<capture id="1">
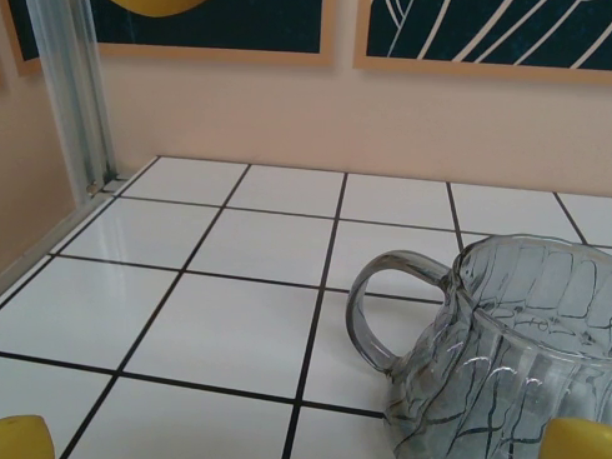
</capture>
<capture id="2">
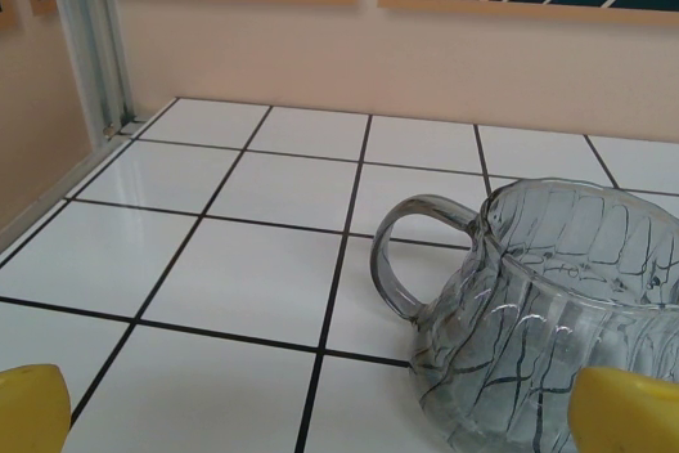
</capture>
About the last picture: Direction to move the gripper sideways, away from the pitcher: left.
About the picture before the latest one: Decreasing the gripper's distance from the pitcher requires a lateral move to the right.
